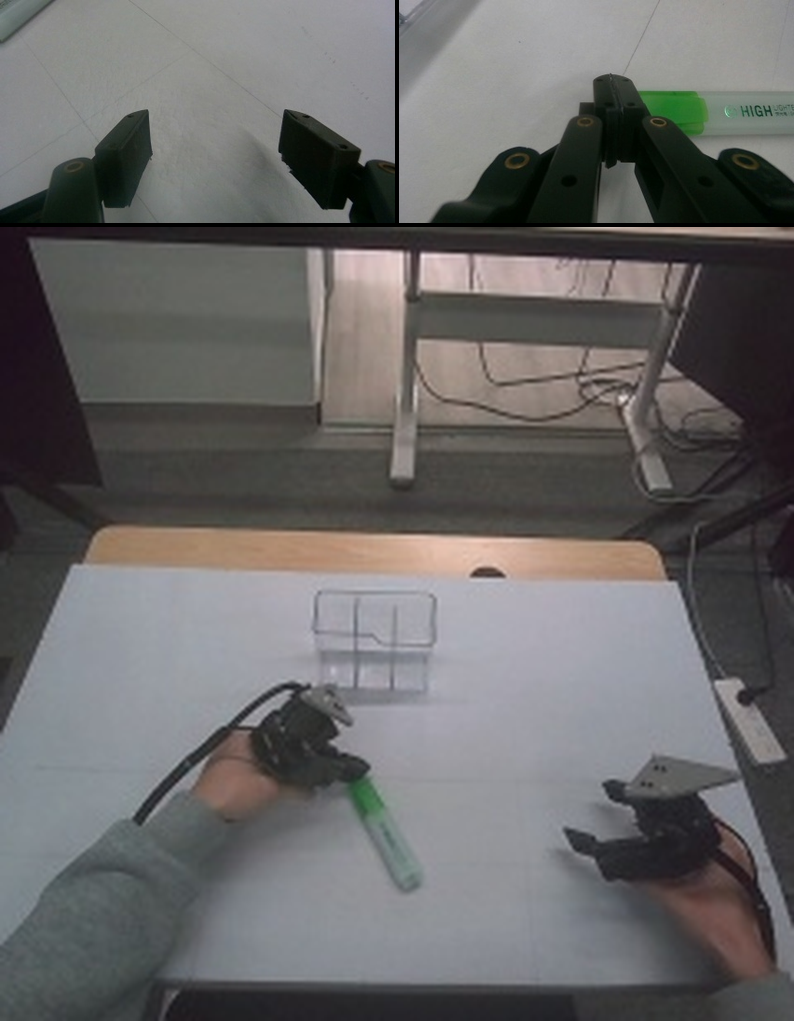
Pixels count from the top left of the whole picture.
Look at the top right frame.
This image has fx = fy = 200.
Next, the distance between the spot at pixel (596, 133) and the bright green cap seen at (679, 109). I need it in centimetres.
4.8
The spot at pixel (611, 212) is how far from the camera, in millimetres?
99
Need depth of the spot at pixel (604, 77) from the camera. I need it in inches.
4.5
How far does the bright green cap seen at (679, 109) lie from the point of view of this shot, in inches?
3.9
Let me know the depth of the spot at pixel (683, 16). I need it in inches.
5.4
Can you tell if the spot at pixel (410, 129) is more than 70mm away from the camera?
Yes.
